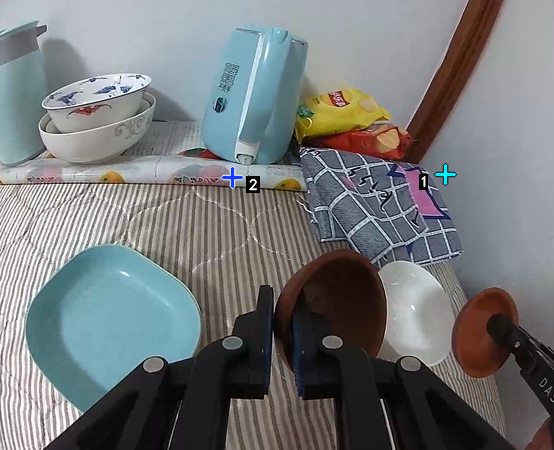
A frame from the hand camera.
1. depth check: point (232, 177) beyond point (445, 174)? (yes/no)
No
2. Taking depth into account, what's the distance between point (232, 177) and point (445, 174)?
Approximately 50.0 cm
